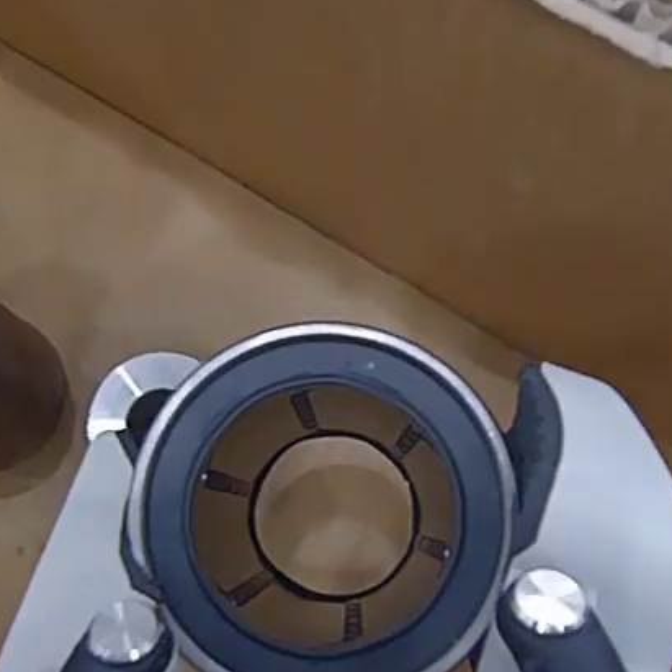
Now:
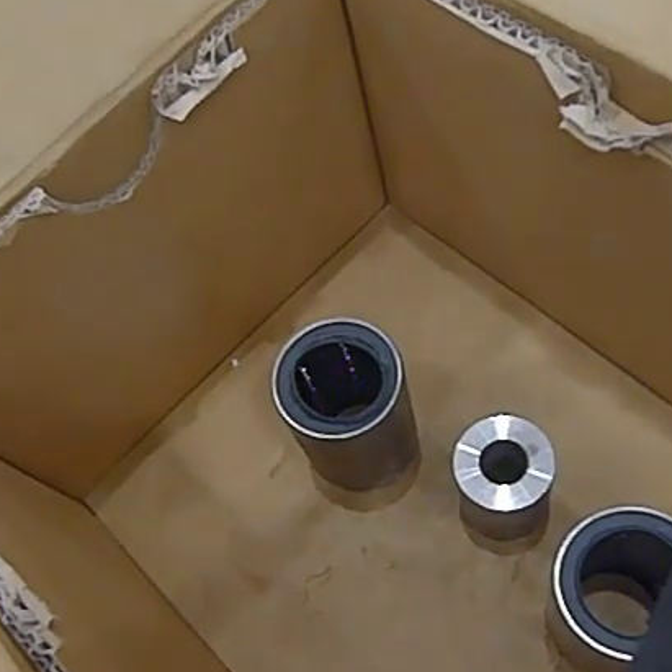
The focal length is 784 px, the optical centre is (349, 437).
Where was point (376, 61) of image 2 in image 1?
out of view
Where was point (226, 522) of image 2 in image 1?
out of view
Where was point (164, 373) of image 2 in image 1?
out of view
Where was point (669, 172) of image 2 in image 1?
out of view
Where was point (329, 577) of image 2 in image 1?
out of view
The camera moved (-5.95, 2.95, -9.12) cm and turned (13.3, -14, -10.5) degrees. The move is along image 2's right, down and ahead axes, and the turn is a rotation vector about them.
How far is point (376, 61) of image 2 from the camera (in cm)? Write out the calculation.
In image 1: out of view, so can't triangulate
Depth ≈ 30.8 cm
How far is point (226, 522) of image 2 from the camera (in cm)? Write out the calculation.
In image 1: out of view, so can't triangulate
Depth ≈ 36.0 cm
